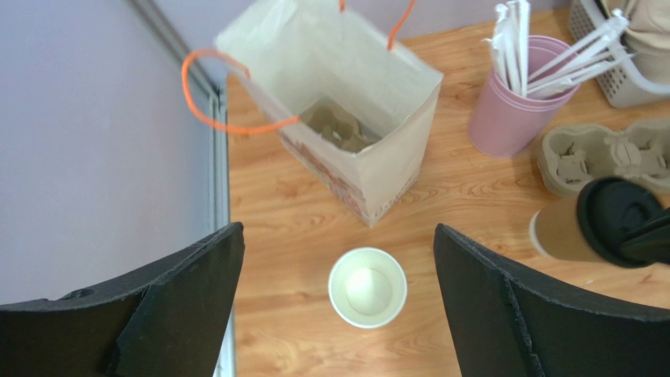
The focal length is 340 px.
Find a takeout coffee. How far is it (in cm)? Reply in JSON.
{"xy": [598, 228], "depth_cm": 30.8}
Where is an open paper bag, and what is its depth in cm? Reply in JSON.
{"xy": [346, 118], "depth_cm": 56.8}
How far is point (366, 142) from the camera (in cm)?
56.9
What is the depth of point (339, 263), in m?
0.40
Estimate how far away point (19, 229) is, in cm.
28.8
